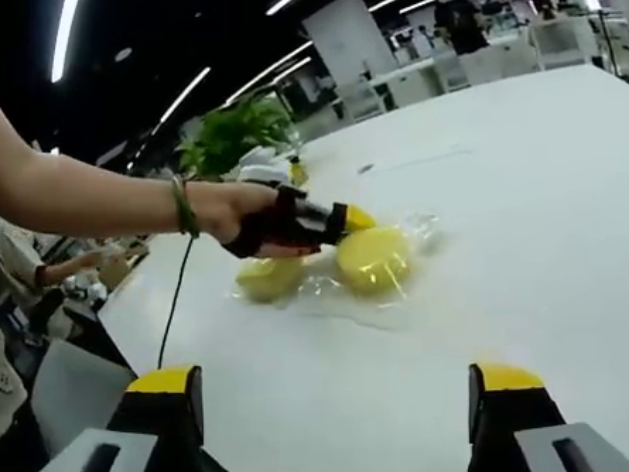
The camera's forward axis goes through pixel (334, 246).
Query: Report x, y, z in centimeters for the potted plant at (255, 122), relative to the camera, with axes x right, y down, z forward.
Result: (-25.0, -36.6, 86.8)
